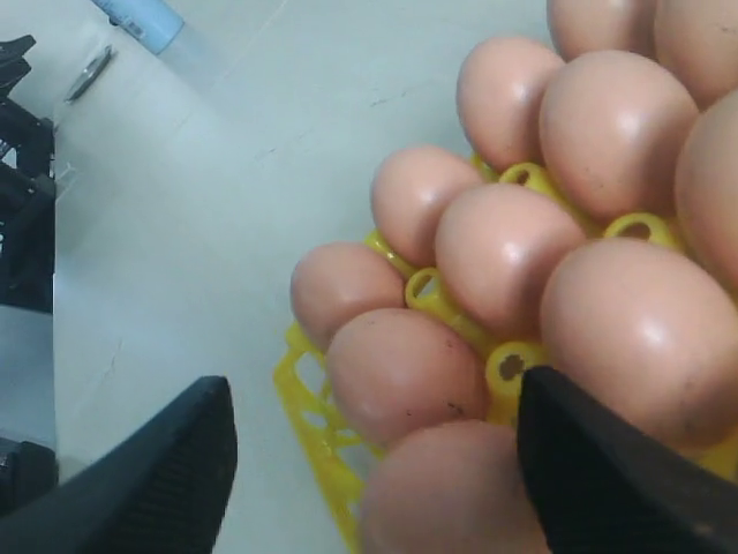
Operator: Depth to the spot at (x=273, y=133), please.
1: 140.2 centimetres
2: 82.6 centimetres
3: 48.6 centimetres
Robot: 3
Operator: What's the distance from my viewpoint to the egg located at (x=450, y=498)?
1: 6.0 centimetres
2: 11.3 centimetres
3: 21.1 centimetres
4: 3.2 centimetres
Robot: 2
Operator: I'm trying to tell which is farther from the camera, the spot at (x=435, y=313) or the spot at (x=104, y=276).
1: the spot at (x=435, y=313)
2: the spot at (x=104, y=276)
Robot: 2
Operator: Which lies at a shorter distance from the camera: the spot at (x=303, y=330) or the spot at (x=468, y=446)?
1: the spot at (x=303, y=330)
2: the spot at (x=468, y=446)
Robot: 2
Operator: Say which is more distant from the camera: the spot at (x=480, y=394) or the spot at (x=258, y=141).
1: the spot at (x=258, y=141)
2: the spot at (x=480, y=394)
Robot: 1
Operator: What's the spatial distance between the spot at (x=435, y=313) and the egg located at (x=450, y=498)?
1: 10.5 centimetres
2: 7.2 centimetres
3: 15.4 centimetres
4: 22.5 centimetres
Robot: 2
